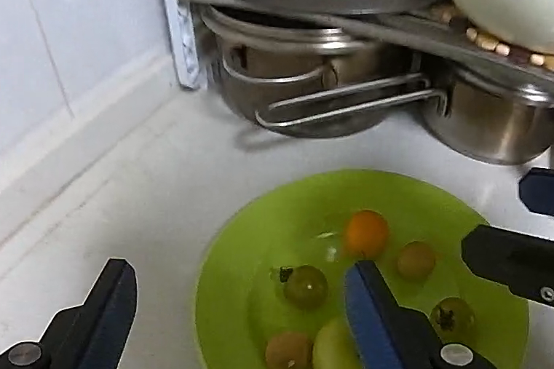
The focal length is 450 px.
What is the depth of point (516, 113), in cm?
32.0
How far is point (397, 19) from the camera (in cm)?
30.7
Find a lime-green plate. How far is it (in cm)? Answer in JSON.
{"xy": [246, 236], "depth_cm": 31.3}
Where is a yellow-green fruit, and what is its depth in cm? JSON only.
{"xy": [337, 356], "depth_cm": 21.0}
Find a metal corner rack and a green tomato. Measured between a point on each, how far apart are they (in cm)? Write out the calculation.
Metal corner rack: at (392, 10), depth ≈ 30.4 cm
Green tomato: at (306, 287), depth ≈ 27.2 cm
Offset in the image plane ≈ 20.1 cm
Depth offset = 30.4 - 27.2 = 3.2 cm
Straight-line distance = √(offset in the image plane² + depth offset²) = √(20.1² + 3.2²) = 20.4 cm
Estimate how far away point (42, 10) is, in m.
0.322
